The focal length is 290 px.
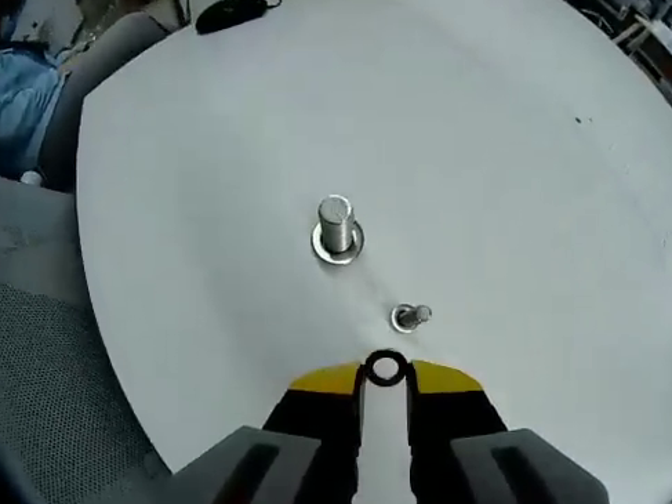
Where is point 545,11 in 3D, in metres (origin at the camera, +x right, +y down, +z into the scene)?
(0.470, -0.572, 0.369)

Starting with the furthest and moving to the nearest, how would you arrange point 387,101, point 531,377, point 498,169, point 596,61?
point 596,61, point 387,101, point 498,169, point 531,377

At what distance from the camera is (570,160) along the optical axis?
0.784 ft

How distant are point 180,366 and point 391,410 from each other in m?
0.16

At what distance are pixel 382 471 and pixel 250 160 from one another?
0.27m

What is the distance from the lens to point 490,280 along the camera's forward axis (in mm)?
207

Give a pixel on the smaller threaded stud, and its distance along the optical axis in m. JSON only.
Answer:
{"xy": [410, 316], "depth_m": 0.178}

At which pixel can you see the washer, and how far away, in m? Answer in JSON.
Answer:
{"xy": [385, 369], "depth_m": 0.187}

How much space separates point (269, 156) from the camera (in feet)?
0.80

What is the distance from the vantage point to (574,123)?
10.12 inches

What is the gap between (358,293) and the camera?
20.8 cm

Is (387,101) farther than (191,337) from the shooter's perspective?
Yes

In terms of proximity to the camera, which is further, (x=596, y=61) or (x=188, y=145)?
(x=596, y=61)

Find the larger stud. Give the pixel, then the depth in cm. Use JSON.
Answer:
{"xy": [336, 228], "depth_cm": 16.0}

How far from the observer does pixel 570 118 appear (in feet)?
0.85

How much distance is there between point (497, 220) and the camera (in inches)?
8.69

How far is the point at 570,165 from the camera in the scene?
238 mm

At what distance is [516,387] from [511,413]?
0.90 inches

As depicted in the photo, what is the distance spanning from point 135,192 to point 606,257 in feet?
1.60

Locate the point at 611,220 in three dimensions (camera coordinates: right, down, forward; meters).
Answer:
(0.309, -0.031, 0.218)

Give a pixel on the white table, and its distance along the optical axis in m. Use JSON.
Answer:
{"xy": [534, 153], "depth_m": 0.241}
